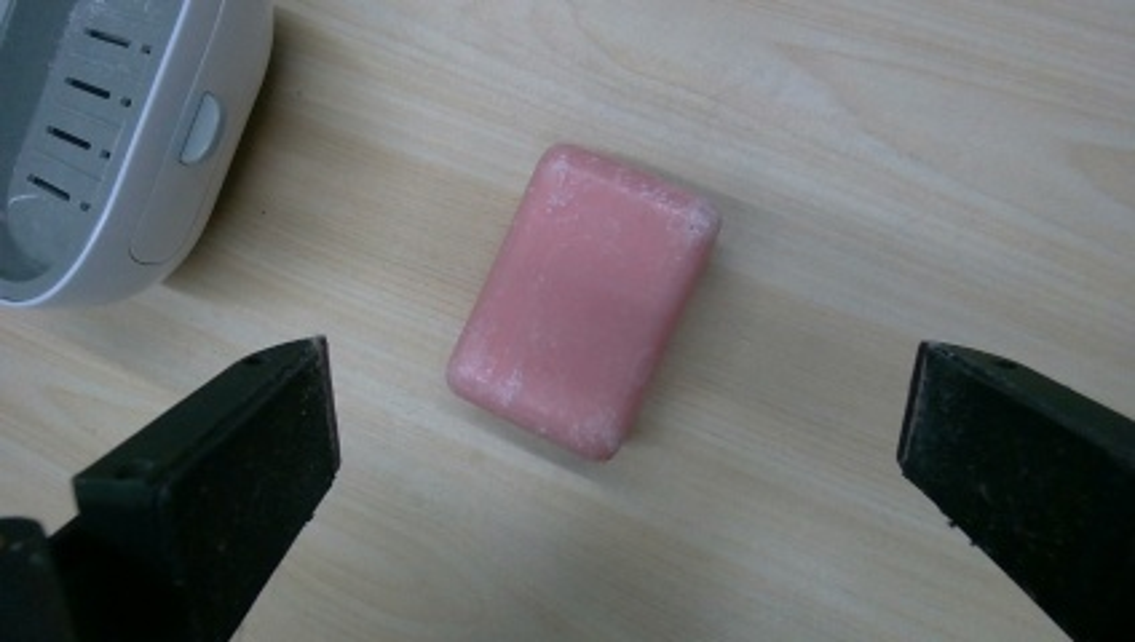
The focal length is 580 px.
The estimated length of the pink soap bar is 8 cm.
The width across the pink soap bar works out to 5 cm.
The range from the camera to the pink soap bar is 15 cm.
